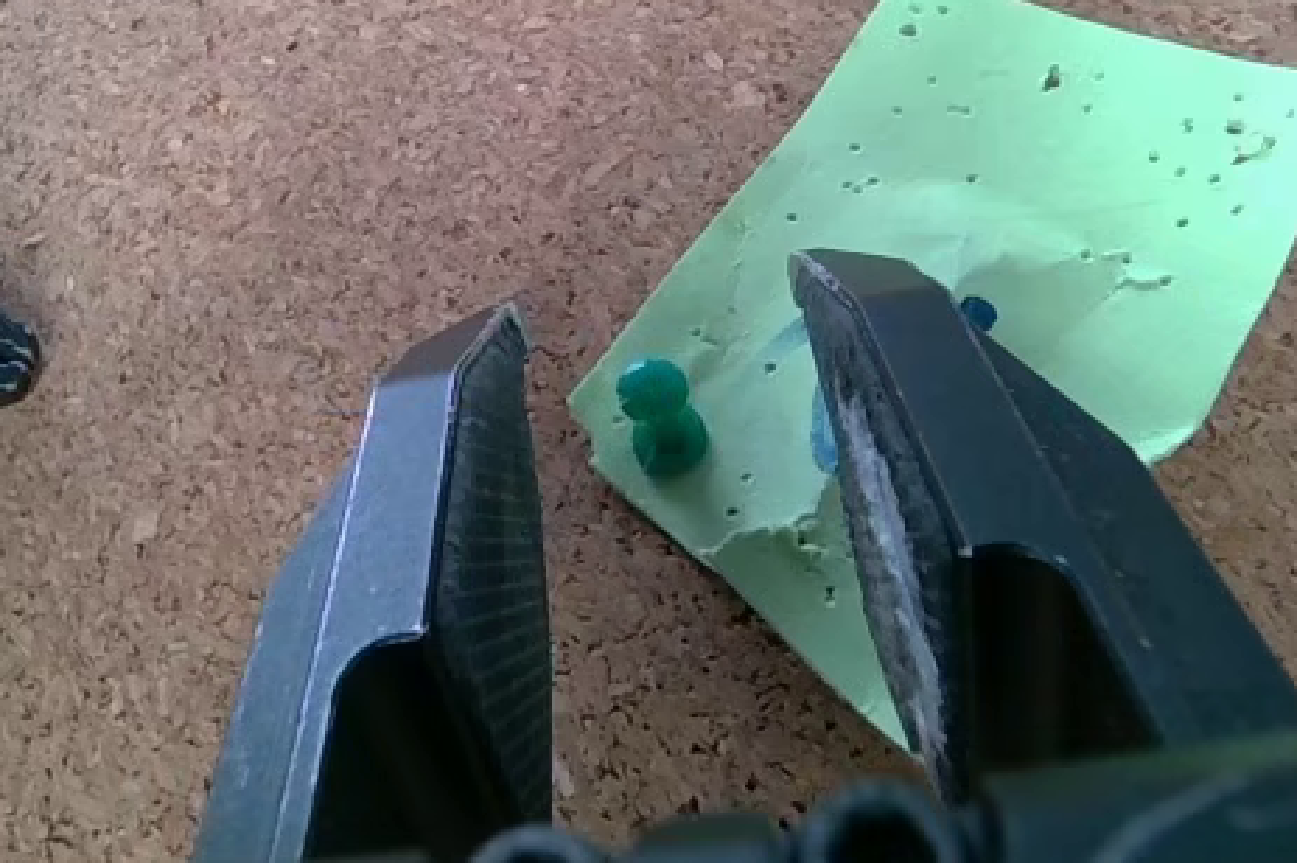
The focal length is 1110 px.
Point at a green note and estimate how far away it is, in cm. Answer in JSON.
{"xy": [1040, 205], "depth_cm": 11.9}
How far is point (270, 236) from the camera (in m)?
0.140
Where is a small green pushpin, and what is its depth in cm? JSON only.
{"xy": [656, 418], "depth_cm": 10.9}
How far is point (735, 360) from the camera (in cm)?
11.8
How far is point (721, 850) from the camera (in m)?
0.048
